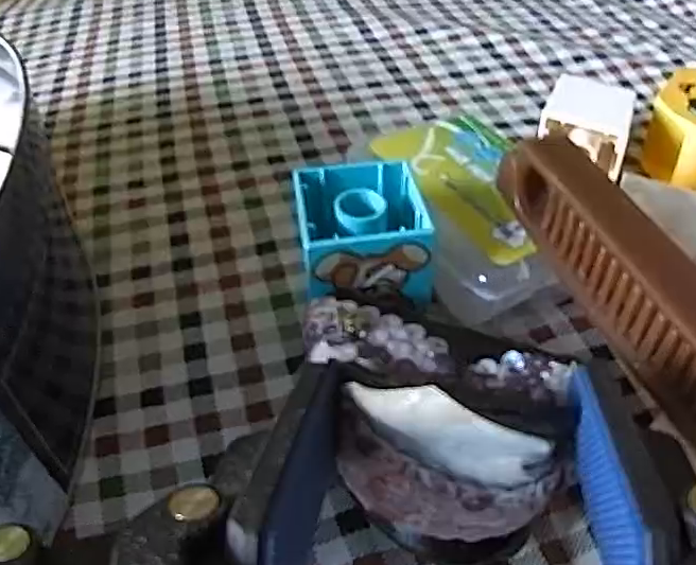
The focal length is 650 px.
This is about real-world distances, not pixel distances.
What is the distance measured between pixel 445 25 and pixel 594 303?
23.4cm

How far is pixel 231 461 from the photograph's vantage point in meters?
0.096

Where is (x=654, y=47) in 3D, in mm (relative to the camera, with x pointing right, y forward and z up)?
(175, 327, 135)

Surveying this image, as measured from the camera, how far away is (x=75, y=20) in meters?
0.358

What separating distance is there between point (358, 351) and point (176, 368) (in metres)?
0.071

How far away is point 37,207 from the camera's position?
140mm

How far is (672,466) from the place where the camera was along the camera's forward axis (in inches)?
3.29

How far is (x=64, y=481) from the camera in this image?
142 millimetres

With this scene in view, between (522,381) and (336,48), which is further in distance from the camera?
(336,48)

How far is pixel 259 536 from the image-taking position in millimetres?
77

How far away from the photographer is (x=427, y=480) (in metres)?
0.112

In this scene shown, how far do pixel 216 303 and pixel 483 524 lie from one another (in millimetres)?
110

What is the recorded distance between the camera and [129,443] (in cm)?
15.7

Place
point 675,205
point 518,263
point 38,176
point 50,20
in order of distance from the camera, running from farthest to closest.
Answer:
1. point 50,20
2. point 675,205
3. point 518,263
4. point 38,176

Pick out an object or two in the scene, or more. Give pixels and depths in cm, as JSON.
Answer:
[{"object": "purple geode", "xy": [447, 451], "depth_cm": 11.0}, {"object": "hollow blue brick", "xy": [362, 233], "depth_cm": 15.8}, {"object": "brown brush", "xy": [638, 292], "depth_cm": 13.1}]

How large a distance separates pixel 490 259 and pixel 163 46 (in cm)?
24.5

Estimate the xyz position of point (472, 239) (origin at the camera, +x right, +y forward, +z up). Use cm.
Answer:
(3.4, 17.3, 1.2)

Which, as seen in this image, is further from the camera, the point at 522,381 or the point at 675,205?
the point at 675,205
